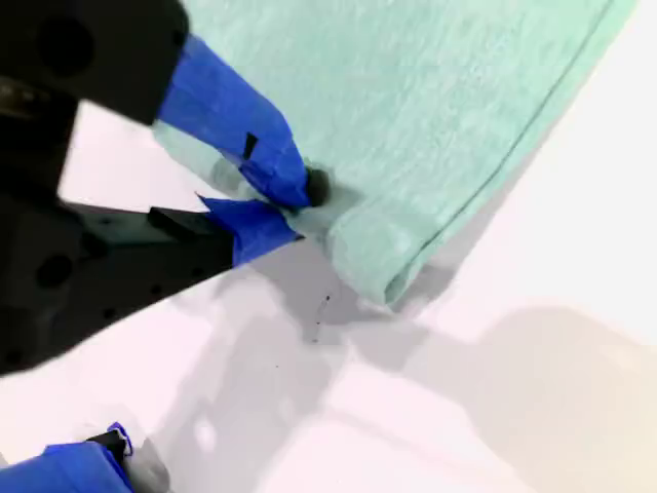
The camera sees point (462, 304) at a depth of 9.3 cm.
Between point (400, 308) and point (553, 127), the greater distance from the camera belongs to point (400, 308).
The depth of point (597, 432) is 7.7 cm.
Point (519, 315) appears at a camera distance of 8.6 cm.
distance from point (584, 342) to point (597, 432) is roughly 1.7 cm
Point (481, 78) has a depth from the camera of 8.9 cm.
